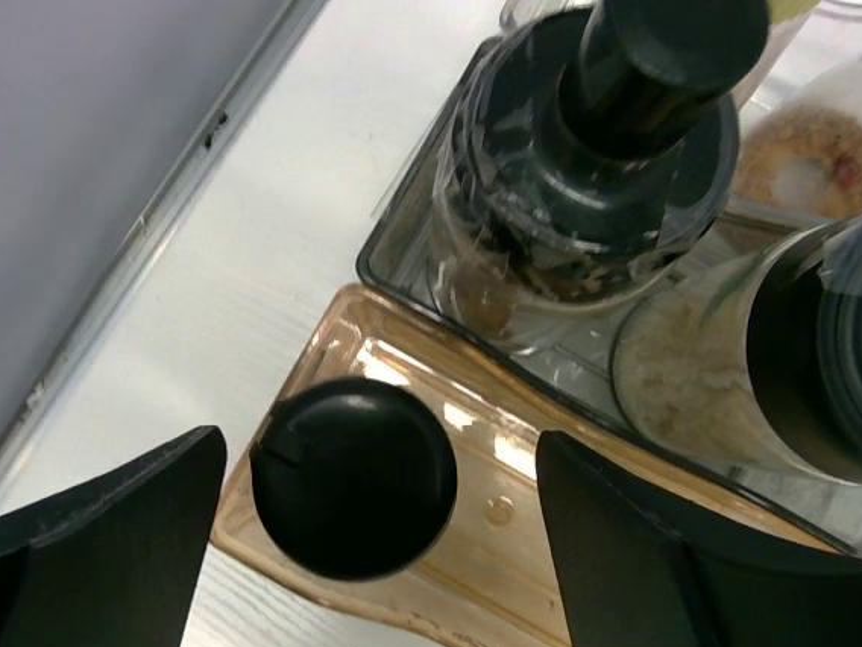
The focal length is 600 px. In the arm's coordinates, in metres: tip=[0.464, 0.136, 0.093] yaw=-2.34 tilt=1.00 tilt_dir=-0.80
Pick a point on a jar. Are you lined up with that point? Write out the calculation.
Jar: at (758, 365)
Spot straight below the gripper: (380, 441)
Gap right in the picture: about 0.082 m
Gap up in the picture: about 0.017 m
Picture right, in the arm's axes = (cos(yaw), sin(yaw)) = (cos(-2.34), sin(-2.34)) = (-0.696, -0.718)
Picture up, in the arm's axes = (-sin(yaw), cos(yaw)) = (0.718, -0.696)
Move = gap right * picture right + gap up * picture up = 0.082 * (-0.696, -0.718) + 0.017 * (0.718, -0.696) = (-0.045, -0.071) m
Target = tip + move = (0.464, 0.136) + (-0.045, -0.071) = (0.419, 0.065) m
Distance to move = sqrt((-0.045)^2 + (-0.071)^2) = 0.084 m
Lined up (within 0.02 m)? 0.084 >= 0.02, so no
